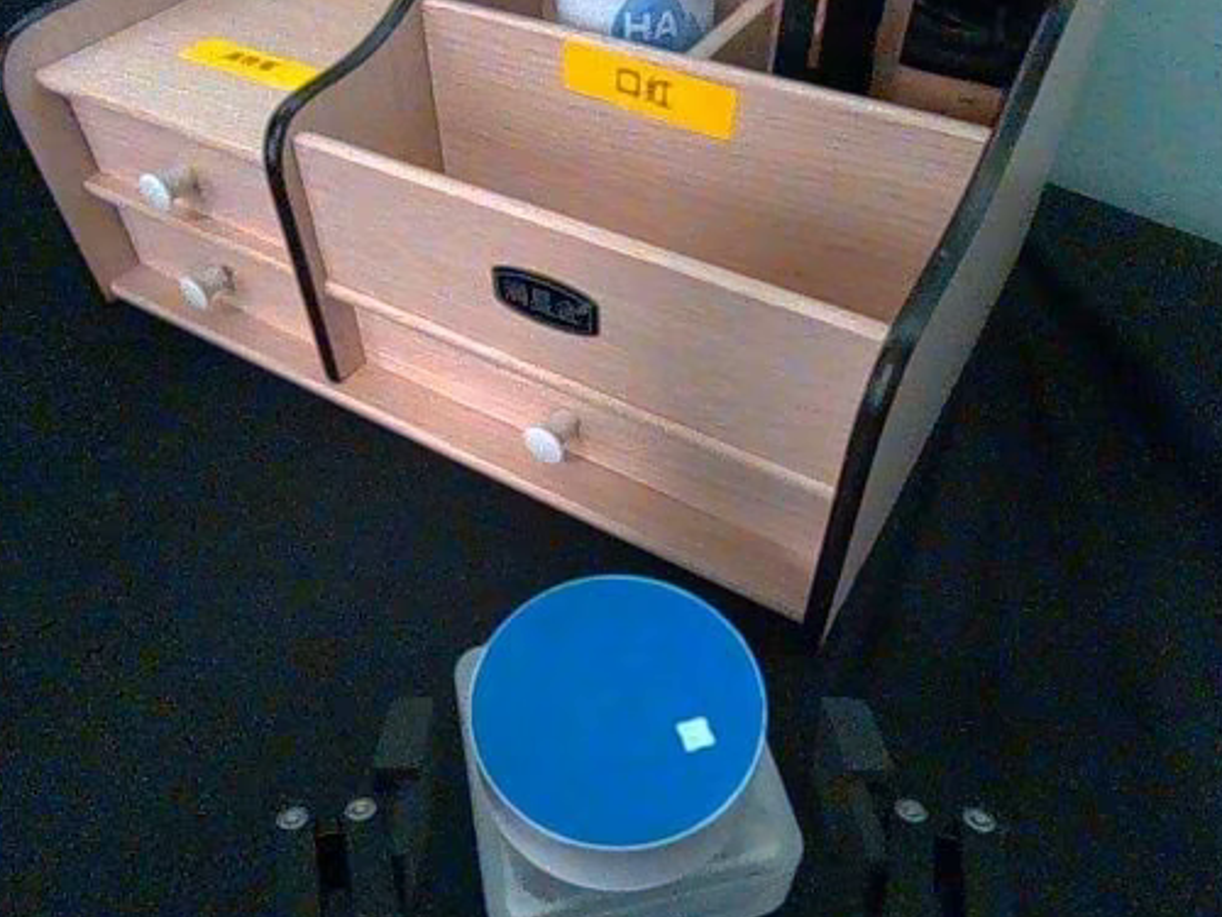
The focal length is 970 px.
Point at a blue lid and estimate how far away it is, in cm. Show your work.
Pixel: (619, 705)
Edge pixels: (472, 714), (766, 714)
Span in the image = 766 − 472 = 294 px
True span ≈ 5.0 cm
Depth = focal length × true span ÷ span in the image = 970 × 5.0 ÷ 294 = 16.5 cm
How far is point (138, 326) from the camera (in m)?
0.339
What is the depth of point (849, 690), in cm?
23.3
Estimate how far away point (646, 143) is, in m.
0.257
